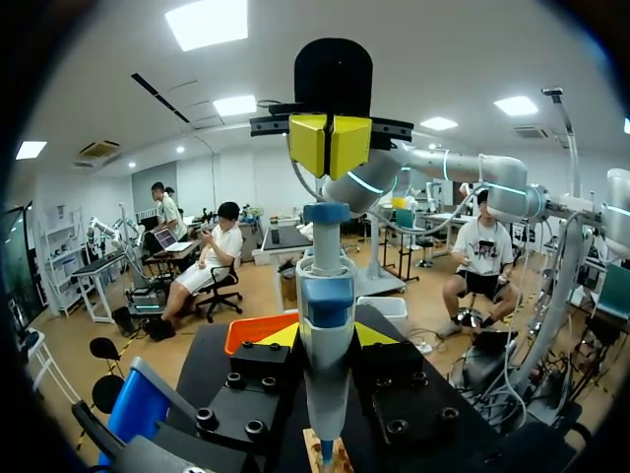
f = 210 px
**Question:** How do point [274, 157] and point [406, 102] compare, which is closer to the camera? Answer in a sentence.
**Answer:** Between point [274, 157] and point [406, 102], the lens is nearest to point [406, 102].

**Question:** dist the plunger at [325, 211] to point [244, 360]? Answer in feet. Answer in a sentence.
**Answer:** The distance of the plunger at [325, 211] from point [244, 360] is about 0.2 feet.

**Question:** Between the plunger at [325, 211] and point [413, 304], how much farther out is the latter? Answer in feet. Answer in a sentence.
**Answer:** The depth of point [413, 304] exceeds that of the plunger at [325, 211] by 6.7 feet.

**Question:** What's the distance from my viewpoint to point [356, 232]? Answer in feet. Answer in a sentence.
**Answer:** From where the picture was taken, point [356, 232] is about 14.3 feet away.

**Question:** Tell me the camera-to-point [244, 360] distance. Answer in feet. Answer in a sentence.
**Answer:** The range from the camera to point [244, 360] is 0.2 feet.

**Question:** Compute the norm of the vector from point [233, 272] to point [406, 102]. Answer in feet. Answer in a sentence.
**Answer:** A string stretched from point [233, 272] to point [406, 102] would measure 11.3 feet.

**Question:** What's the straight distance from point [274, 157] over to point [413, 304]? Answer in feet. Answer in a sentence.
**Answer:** Measured in 3D, the distance from point [274, 157] to point [413, 304] is 14.8 feet.

